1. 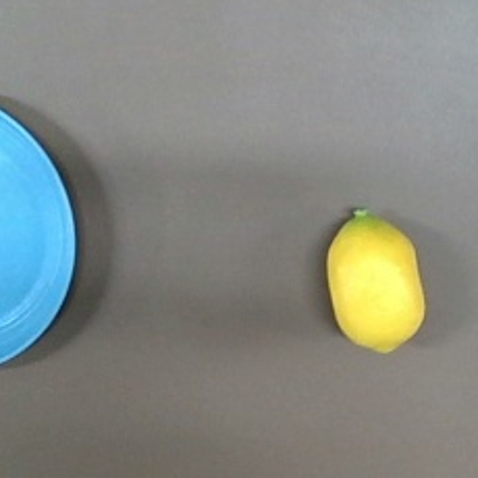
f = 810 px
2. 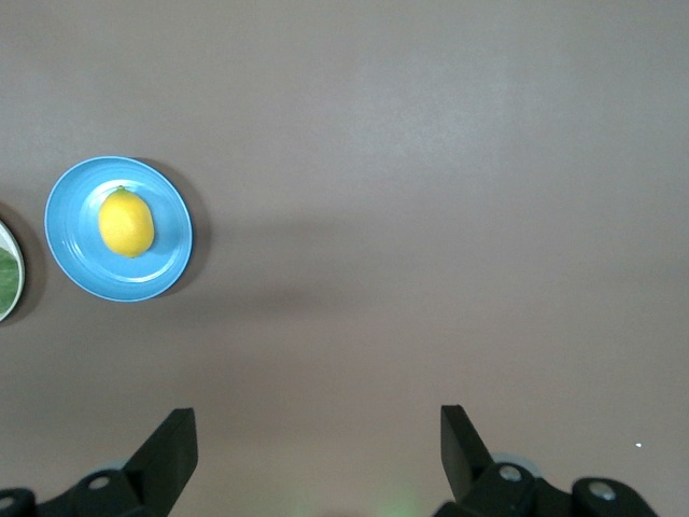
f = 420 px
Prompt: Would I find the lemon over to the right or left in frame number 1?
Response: right

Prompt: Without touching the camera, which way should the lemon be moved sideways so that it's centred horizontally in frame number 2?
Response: right

